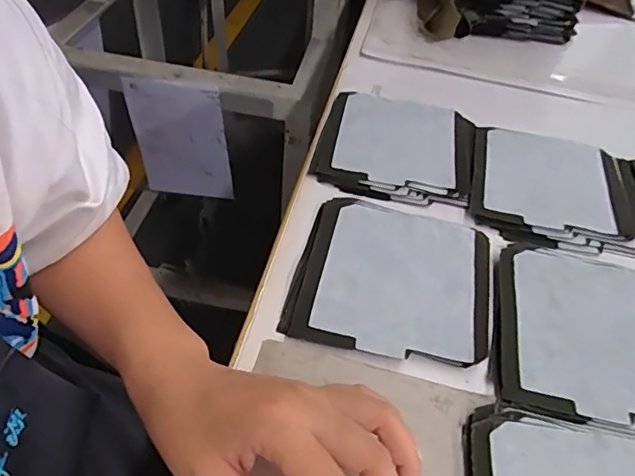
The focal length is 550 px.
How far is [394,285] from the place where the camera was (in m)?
0.386

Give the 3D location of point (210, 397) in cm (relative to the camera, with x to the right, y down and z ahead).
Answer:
(-5.2, 7.8, 26.6)

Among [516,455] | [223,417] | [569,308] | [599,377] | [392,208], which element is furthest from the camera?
[392,208]

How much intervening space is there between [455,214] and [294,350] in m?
0.187

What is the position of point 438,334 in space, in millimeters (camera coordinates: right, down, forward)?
(79, 63, 361)

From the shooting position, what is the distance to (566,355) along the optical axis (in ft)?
1.169

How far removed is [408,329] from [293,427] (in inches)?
5.33

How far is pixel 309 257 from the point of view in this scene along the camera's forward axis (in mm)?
398

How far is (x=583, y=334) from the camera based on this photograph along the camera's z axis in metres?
0.369

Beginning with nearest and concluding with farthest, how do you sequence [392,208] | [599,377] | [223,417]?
[223,417] → [599,377] → [392,208]

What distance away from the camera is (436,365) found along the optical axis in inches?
13.71

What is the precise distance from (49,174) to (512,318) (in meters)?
0.302

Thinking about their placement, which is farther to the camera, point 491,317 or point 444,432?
point 491,317

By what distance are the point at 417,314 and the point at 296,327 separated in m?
0.083

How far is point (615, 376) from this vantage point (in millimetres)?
345

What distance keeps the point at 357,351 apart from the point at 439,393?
56 mm

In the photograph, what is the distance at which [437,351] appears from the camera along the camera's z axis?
348mm

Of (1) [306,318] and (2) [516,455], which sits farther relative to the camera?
(1) [306,318]

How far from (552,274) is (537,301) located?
0.032 metres

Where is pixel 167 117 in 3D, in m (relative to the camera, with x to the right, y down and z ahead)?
(-0.214, -0.171, 0.779)

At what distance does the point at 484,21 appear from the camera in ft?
2.127

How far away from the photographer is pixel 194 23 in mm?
929

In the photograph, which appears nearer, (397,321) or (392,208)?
(397,321)
